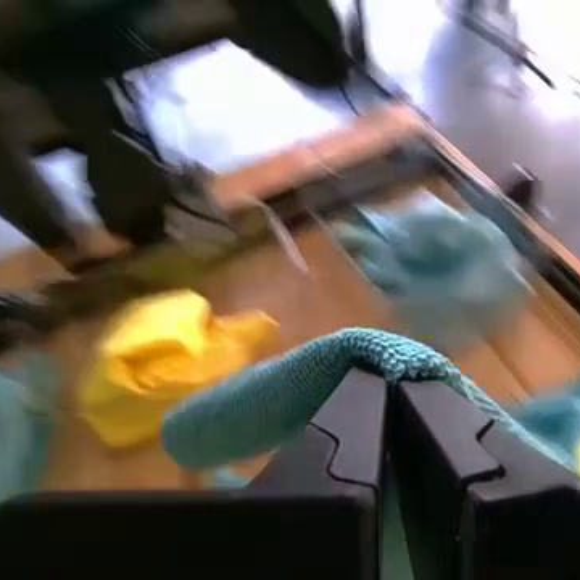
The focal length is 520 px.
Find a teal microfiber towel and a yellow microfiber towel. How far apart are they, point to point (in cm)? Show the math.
Teal microfiber towel: pixel (434, 255), depth ≈ 51.9 cm
Yellow microfiber towel: pixel (173, 348), depth ≈ 46.7 cm
Gap across the image ≈ 25.7 cm
Depth gap = 51.9 - 46.7 = 5.2 cm
Total distance = √(gap across the image² + depth gap²) = √(25.7² + 5.2²) = 26.2 cm
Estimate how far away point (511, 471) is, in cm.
6.2
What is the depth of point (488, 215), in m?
0.618
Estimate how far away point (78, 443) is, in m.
0.505
